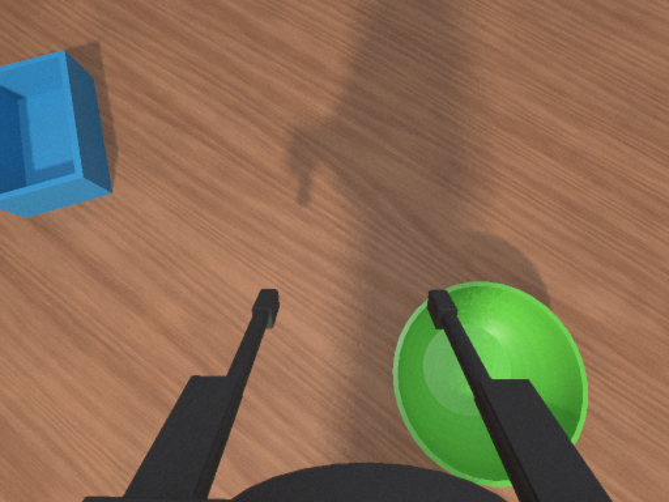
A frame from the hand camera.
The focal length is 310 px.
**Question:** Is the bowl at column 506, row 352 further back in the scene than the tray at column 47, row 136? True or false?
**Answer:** false

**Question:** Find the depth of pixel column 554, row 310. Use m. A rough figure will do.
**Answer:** The depth is 0.23 meters.

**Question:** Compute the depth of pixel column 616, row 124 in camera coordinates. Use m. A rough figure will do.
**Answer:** Looks like 0.26 meters.

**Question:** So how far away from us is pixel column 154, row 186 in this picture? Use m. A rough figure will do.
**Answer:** About 0.26 meters.

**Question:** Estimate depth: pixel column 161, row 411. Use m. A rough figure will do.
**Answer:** Estimated at 0.22 meters.

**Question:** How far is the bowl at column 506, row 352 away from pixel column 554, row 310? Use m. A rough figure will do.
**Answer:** My estimate is 0.05 meters.

